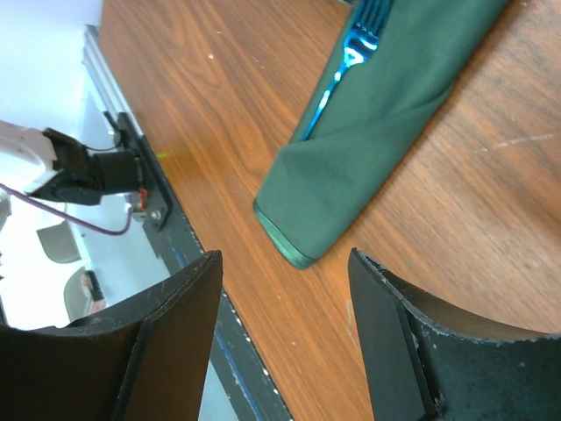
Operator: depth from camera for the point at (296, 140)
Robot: 11.0 inches
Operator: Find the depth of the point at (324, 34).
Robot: 10.2 inches
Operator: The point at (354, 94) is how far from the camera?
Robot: 9.2 inches
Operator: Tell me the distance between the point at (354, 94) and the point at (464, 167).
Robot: 3.4 inches
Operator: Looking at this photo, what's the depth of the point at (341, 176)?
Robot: 9.7 inches
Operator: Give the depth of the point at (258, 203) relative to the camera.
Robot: 12.4 inches
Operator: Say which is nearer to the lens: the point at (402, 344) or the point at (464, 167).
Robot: the point at (402, 344)
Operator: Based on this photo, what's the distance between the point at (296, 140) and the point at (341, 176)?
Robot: 2.2 inches
